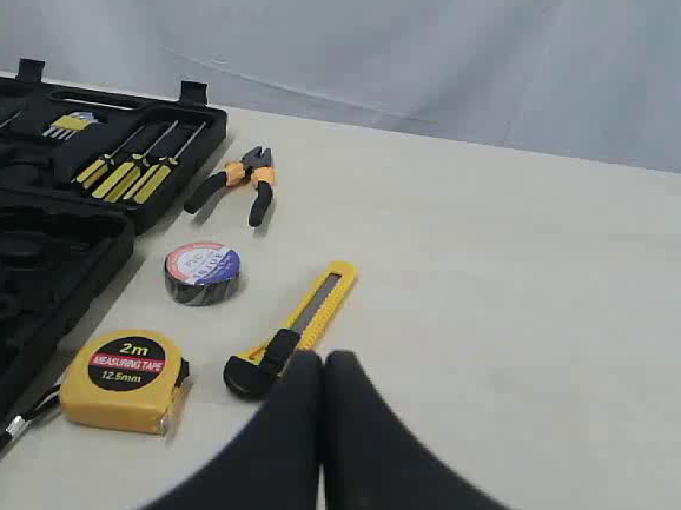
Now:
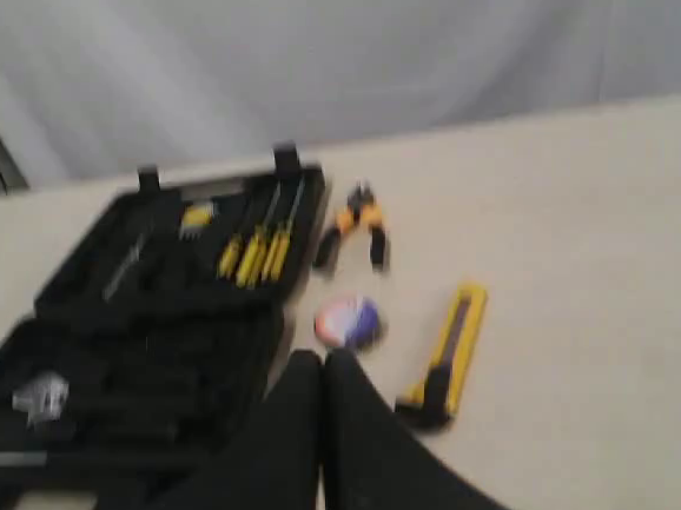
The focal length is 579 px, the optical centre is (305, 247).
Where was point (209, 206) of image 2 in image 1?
[90, 115]
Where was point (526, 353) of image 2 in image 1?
[380, 342]
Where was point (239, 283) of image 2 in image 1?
[97, 194]
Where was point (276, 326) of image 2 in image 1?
[119, 253]
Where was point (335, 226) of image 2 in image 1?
[223, 176]
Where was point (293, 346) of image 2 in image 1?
[134, 279]
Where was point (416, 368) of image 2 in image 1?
[263, 329]
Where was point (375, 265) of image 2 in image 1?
[252, 223]
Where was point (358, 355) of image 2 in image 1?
[205, 303]
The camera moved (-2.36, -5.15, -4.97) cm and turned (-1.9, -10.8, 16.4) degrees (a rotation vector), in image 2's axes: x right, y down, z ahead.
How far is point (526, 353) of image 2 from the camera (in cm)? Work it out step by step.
Match in image 1: (380, 342)
Lens distortion: small
With the camera's turn undone = (380, 342) rotated by (1.9, 10.8, -16.4) degrees = (516, 285)
Disparity in y = 285 - 353 = -68 px
Pixels from centre = 285 - 247 = 38 px
Depth = (focal length * move down - pixels from centre * move ahead) / disparity = (579 * (-5.15) - 38 * (-4.97)) / (-68) = (-2981.85 - (-188.86)) / (-68) = -2792.99 / (-68) = 41.1 cm
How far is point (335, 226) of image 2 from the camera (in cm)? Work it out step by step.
Match in image 1: (223, 176)
Lens distortion: small
With the camera's turn undone = (223, 176) rotated by (1.9, 10.8, -16.4) degrees = (312, 168)
Disparity in y = 168 - 226 = -58 px
Pixels from centre = 168 - 247 = -79 px
Depth = (focal length * move down - pixels from centre * move ahead) / disparity = (579 * (-5.15) - (-79) * (-4.97)) / (-58) = (-2981.85 - 392.63) / (-58) = -3374.48 / (-58) = 58.2 cm
